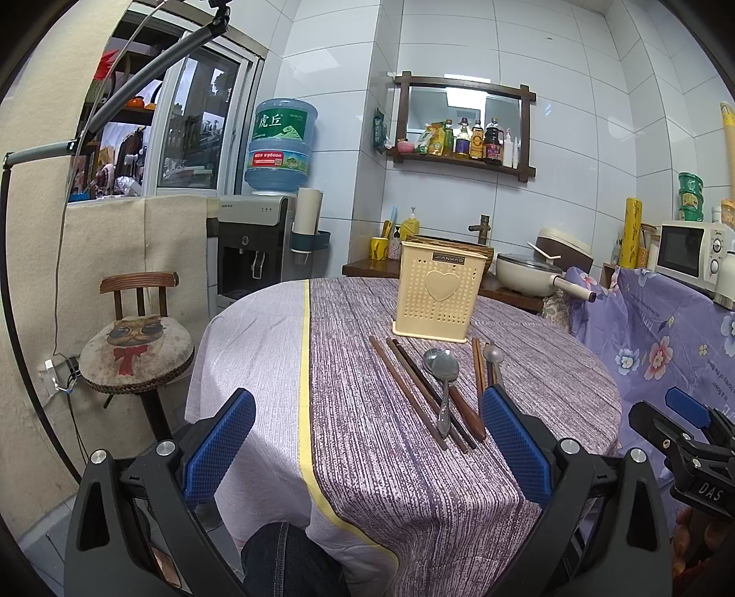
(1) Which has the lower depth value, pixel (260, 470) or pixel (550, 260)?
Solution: Pixel (260, 470)
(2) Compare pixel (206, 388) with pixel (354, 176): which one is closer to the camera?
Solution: Pixel (206, 388)
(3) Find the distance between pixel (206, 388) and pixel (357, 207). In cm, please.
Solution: Approximately 101.0 cm
